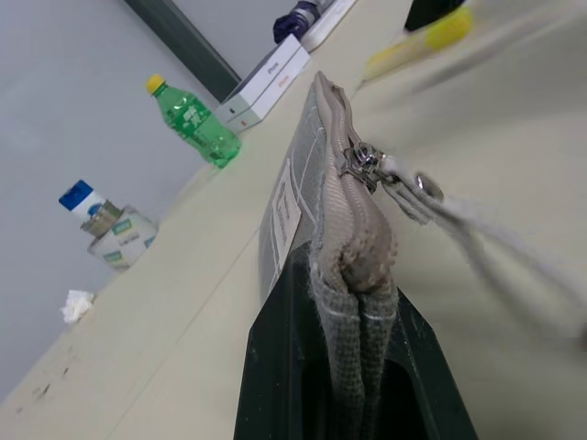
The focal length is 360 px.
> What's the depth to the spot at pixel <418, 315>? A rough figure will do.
7 centimetres
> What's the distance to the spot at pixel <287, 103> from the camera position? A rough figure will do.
51 centimetres
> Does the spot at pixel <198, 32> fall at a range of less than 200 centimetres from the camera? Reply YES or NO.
YES
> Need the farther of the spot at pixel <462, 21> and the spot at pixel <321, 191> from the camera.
The spot at pixel <462, 21>
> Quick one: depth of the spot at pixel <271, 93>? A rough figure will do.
55 centimetres
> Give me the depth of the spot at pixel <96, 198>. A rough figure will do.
49 centimetres
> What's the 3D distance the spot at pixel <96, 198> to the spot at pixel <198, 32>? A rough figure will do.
54 centimetres
